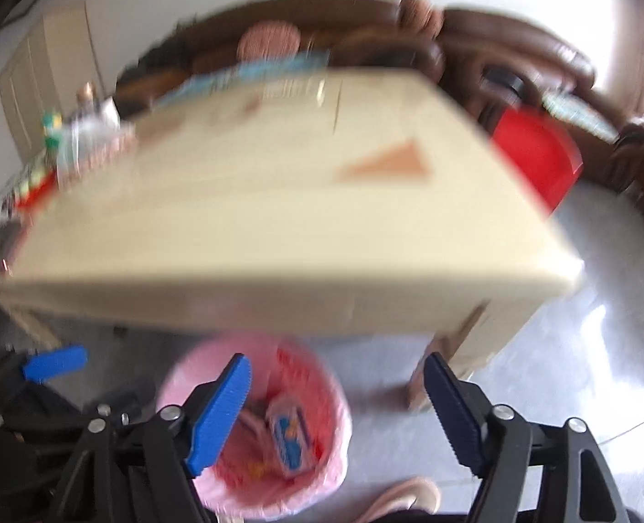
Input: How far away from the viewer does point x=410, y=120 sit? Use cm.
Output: roughly 36.5cm
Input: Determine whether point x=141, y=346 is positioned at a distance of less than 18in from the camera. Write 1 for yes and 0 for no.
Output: 0
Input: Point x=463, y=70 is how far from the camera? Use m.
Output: roughly 0.912m
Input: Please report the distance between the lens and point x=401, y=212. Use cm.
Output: roughly 21.7cm
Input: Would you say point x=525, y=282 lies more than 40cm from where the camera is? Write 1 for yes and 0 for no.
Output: 0
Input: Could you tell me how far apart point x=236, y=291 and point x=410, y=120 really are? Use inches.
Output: roughly 13.5in
